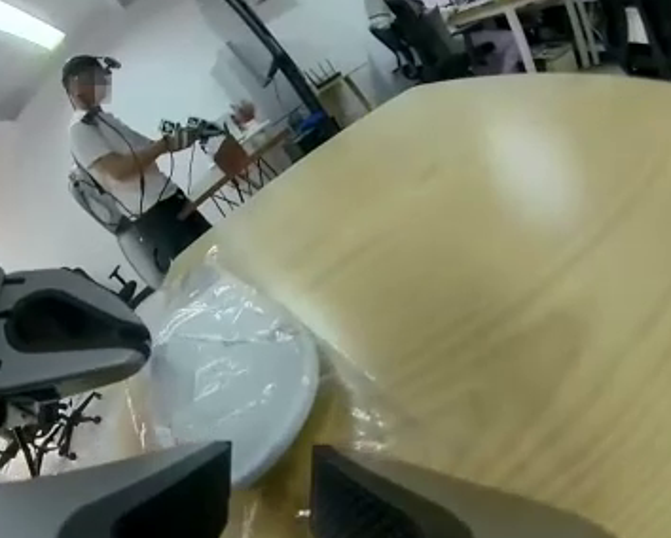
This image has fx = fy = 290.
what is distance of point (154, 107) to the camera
242 cm.

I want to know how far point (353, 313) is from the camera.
17 cm.

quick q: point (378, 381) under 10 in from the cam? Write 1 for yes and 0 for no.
1

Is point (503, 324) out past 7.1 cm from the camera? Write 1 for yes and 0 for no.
1

